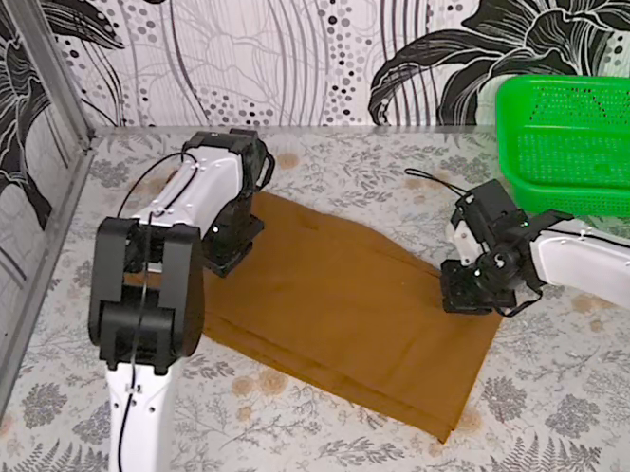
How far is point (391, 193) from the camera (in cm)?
115.2
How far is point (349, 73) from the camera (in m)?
1.192
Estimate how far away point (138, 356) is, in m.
0.652
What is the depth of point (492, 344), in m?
0.969
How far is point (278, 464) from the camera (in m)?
0.869
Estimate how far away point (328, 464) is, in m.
0.867
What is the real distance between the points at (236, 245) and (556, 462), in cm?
50.0
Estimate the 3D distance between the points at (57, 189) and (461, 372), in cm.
77.6
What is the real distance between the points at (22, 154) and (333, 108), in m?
0.513
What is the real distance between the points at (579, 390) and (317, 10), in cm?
68.2
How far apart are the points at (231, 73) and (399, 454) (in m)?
0.677
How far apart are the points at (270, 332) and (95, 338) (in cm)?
33.7
